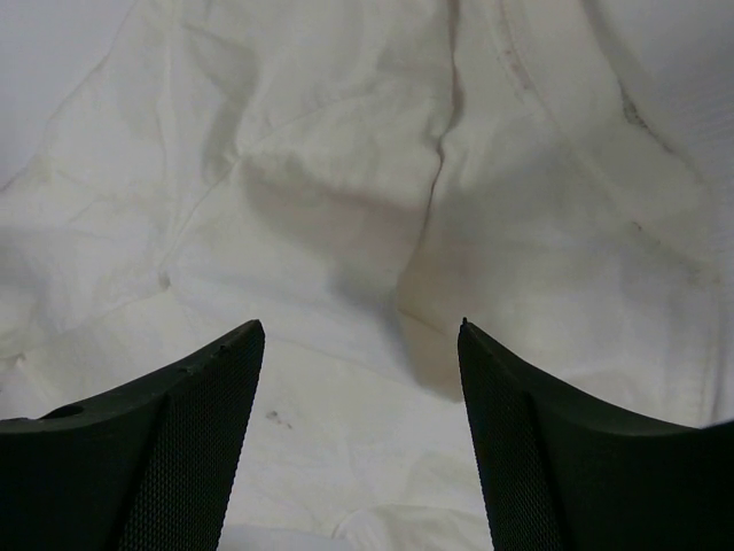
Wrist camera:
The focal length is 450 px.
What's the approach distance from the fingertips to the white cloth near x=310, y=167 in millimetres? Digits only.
92
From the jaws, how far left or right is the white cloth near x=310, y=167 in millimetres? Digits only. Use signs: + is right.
-26
